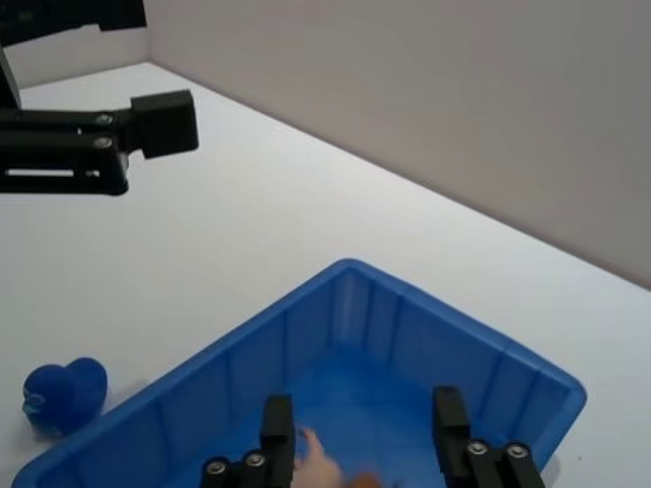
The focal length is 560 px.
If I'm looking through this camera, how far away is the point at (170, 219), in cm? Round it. around 55cm
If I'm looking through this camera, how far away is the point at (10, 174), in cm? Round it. around 17cm
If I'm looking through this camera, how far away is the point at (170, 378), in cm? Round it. around 30cm
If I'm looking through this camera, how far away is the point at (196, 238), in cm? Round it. around 53cm
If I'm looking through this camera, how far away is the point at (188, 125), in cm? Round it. around 18cm
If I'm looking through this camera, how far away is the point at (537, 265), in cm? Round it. around 52cm
